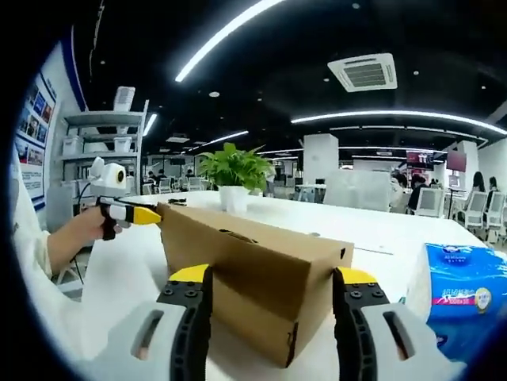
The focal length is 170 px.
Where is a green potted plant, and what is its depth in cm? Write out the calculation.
Location: (234, 170)
Opposite edges: (217, 185), (265, 159)
Apparent size = √((265 − 217)² + (185 − 159)²) = 55 px
True size ≈ 25.9 cm
Distance = focal length × true size / apparent size = 170 × 25.9 / 55 = 80.1 cm
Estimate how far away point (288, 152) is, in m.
5.253
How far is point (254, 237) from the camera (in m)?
0.126
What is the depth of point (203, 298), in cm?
7.3
